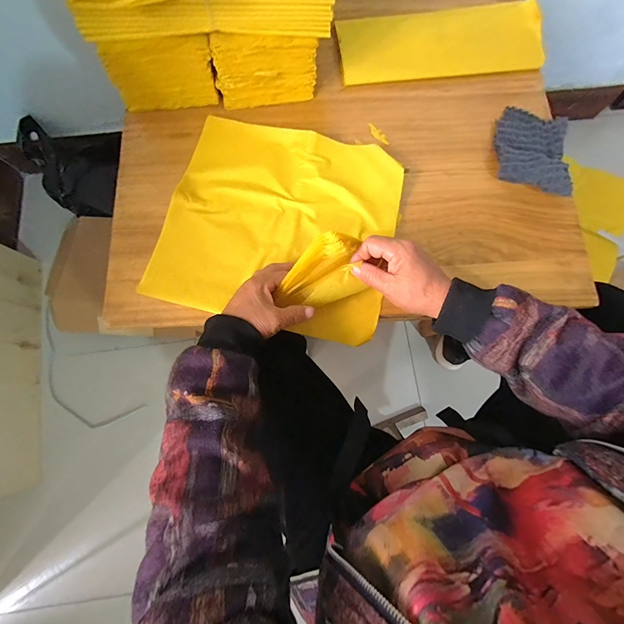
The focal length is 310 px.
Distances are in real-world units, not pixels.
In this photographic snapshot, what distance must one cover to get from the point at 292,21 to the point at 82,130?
0.790m

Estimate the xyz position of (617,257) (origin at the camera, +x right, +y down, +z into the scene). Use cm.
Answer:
(72.6, -12.9, 72.6)

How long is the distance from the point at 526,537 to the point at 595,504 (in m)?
0.048

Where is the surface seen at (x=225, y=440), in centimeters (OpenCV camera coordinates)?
(-7.4, 10.9, 26.4)

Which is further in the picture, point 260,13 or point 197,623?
point 260,13

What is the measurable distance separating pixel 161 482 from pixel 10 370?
2.684 feet

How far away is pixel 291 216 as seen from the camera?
0.443 m

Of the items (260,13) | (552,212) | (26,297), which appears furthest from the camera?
(26,297)

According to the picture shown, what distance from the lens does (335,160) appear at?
17.82 inches

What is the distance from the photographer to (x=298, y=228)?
44.0 centimetres

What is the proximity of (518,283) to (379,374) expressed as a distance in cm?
50.1

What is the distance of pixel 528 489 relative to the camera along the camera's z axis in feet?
0.778

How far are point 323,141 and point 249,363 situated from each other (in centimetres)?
34.4

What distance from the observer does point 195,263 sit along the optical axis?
43.2 cm

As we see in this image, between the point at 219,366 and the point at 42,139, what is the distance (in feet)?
3.197

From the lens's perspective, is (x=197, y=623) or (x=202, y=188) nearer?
(x=197, y=623)

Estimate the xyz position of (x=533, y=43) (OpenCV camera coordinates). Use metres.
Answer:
(0.355, -0.428, 0.494)

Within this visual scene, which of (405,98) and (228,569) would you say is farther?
(405,98)

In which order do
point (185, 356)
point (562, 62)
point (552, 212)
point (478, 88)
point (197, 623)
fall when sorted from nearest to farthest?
point (197, 623) < point (185, 356) < point (552, 212) < point (478, 88) < point (562, 62)

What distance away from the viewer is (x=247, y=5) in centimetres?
38.6

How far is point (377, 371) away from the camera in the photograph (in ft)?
2.855

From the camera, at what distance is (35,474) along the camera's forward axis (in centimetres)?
78.9

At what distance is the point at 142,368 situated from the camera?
2.884 feet
